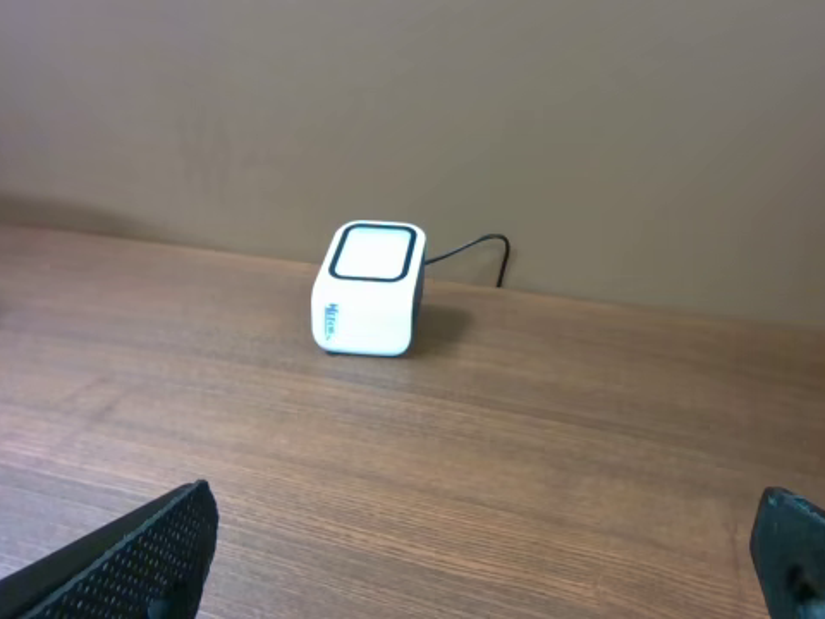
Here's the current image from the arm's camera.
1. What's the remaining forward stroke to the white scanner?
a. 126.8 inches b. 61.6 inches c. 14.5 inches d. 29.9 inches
c
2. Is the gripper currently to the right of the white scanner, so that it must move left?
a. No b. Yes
b
